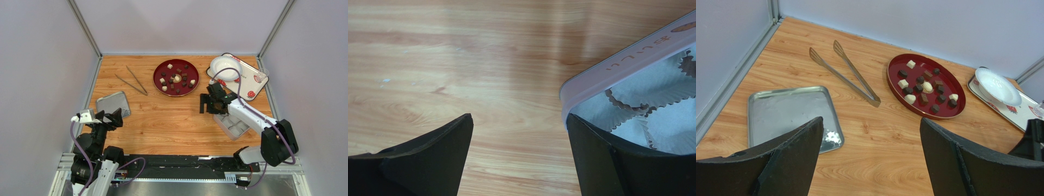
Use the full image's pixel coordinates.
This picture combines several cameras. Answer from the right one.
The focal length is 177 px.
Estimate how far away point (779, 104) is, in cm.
42.5
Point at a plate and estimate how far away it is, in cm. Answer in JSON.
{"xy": [892, 78], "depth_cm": 60.9}
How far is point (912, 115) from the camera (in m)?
0.54
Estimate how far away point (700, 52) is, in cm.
37.2
